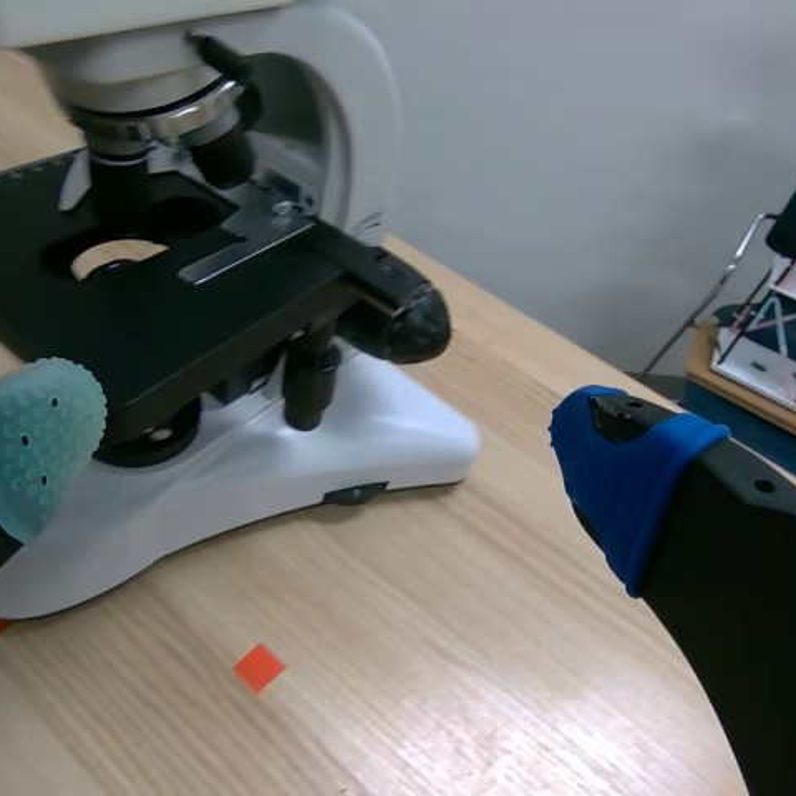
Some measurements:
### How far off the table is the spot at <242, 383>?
approximately 9.2 cm

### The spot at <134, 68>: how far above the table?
approximately 26.5 cm

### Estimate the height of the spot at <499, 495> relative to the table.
approximately 0.0 cm

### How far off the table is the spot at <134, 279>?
approximately 19.0 cm

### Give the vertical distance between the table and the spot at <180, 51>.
approximately 26.9 cm

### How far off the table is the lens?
approximately 34.7 cm

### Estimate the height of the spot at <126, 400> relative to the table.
approximately 18.9 cm

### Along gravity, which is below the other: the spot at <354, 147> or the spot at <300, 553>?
the spot at <300, 553>

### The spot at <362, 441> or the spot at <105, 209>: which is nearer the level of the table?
the spot at <362, 441>

